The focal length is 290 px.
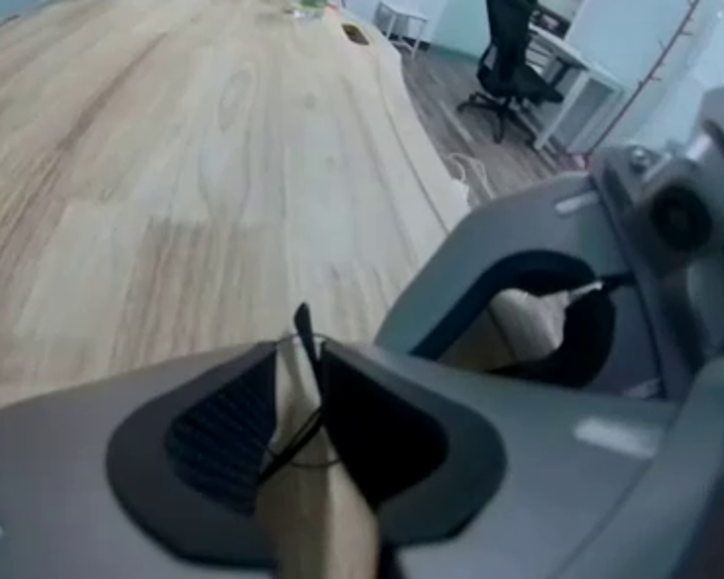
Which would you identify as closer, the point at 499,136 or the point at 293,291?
the point at 293,291

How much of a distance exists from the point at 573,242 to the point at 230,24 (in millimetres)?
476

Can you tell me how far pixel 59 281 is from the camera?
10.0 cm

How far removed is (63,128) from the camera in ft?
0.418

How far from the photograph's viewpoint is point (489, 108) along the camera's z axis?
7.236 feet

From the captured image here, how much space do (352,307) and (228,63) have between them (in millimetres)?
281

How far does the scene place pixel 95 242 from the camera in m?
0.114

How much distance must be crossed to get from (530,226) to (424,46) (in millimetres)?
3859

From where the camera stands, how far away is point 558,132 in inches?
94.03

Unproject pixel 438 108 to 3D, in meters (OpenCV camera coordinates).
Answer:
(0.643, -1.328, 1.996)

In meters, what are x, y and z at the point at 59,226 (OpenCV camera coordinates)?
(-0.161, -0.023, 0.108)

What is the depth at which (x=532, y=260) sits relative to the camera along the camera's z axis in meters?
0.100

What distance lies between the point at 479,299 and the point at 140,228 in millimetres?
163

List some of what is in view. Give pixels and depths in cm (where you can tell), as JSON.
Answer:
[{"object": "glasses", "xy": [299, 332]}, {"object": "office chair", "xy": [509, 52], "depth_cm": 152.6}]

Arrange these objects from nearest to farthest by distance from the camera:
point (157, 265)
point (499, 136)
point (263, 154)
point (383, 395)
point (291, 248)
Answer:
point (383, 395)
point (157, 265)
point (291, 248)
point (263, 154)
point (499, 136)

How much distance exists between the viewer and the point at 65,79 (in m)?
0.144

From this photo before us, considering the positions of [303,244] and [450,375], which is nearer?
[450,375]

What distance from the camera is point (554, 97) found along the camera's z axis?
5.982ft
